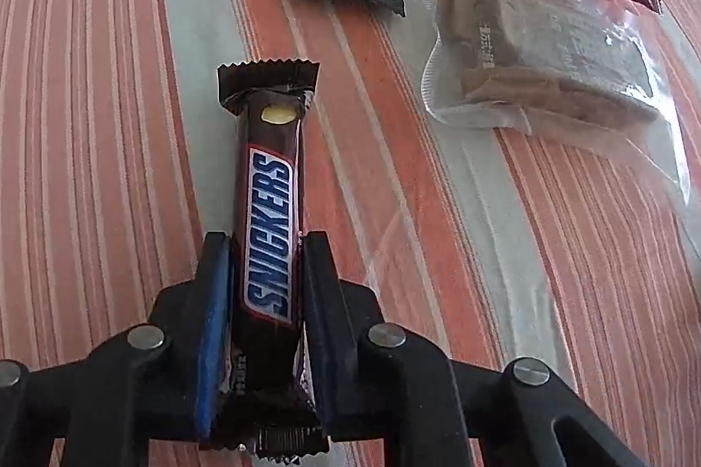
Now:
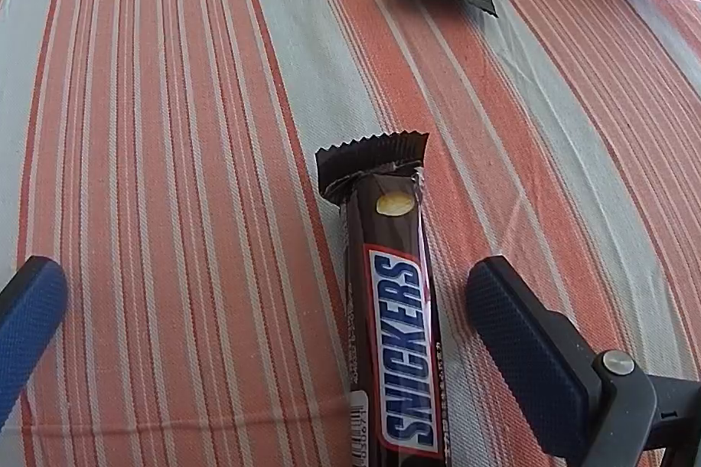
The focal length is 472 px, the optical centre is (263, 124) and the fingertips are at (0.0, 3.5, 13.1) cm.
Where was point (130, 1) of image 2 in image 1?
out of view
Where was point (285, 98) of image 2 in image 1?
[176, 100]
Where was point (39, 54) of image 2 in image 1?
out of view
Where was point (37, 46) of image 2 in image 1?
out of view
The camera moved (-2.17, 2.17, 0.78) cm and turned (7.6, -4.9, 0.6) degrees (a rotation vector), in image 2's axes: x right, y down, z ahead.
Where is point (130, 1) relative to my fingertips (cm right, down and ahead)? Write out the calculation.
Same point in image 1: out of view, so can't triangulate
Depth by eye ≈ 17.4 cm
Right of the camera ≈ -5.2 cm
Down from the camera ≈ -4.8 cm
From the fingertips = (right, down, depth) - fingertips = (-5.2, -4.8, 17.4) - (0.0, 3.5, 13.1) = (-5.2, -8.3, 4.3) cm
If I closed now, would that point be between the fingertips? no
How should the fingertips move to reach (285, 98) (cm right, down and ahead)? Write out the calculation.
Same point in image 1: (176, 100)
Lens distortion: small
Without the rotation = (176, 100) rotated by (-7.6, 4.9, -0.6) degrees = (217, 163)
Disparity in x = 217 - 285 = -68 px
Pixels from centre = 217 - 263 = -46 px
Depth = (focal length × move right - pixels from centre × move ahead) / disparity = (472 × (-2.17) - (-46) × 0.78) / (-68) = (-1024.24 - (-35.88)) / (-68) = -988.36 / (-68) = 14.5 cm
Right of the camera = (x - centre x) × depth / focal length = (285 - 263) × 14.5 / 472 = 0.7 cm
Down from the camera = (y - centre y) × depth / focal length = (98 - 124) × 14.5 / 472 = -0.8 cm
From the fingertips = (right, down, depth) - fingertips = (0.7, -0.8, 14.5) - (0.0, 3.5, 13.1) = (0.7, -4.3, 1.4) cm
If I closed now, would that point be between the fingertips? no
